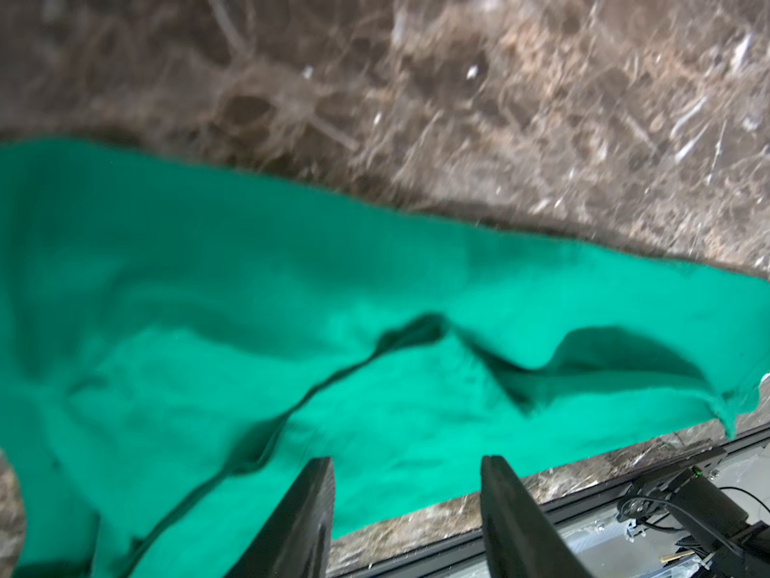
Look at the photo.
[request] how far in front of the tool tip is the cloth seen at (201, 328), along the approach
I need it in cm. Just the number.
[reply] 2.9
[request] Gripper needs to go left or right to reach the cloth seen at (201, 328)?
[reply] left
